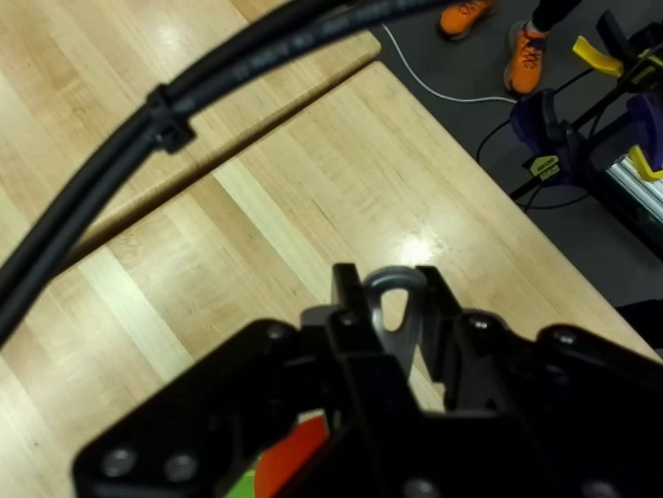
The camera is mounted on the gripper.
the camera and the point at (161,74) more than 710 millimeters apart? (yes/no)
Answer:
no
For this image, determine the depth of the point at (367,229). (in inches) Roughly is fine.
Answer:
Around 17 inches.
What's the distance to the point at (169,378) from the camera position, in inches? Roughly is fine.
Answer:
15 inches.
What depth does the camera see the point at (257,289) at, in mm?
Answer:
That's 403 millimeters.
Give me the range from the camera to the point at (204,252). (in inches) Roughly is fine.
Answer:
The depth is 16 inches.
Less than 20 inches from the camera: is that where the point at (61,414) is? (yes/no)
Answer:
yes
